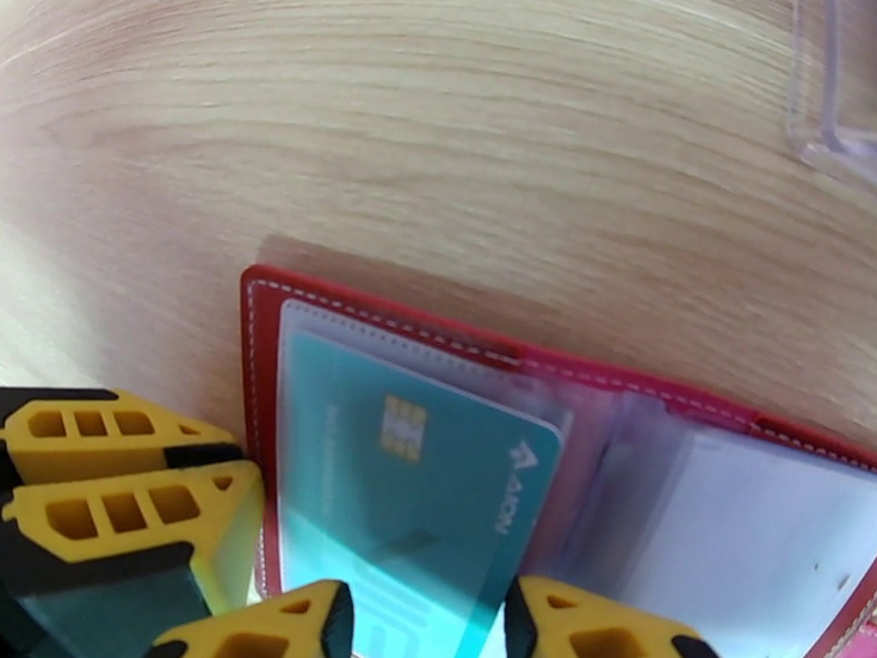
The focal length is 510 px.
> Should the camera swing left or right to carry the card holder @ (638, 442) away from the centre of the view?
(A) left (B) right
(A)
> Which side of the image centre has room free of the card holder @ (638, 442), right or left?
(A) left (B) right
(A)
